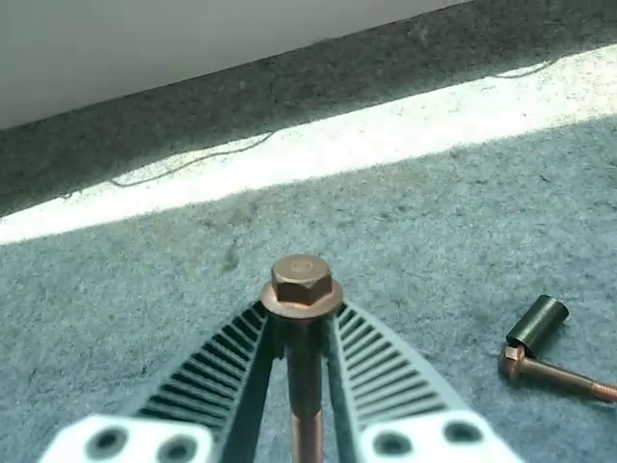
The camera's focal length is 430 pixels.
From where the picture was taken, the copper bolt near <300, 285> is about 10.2cm away.
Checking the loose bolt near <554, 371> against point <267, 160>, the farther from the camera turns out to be point <267, 160>.
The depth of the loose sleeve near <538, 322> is 24.8cm.
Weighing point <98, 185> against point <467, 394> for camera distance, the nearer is point <467, 394>.
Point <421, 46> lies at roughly 40.3cm from the camera.
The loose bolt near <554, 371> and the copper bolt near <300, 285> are 20.2cm apart.
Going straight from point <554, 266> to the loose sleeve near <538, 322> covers 4.8cm.
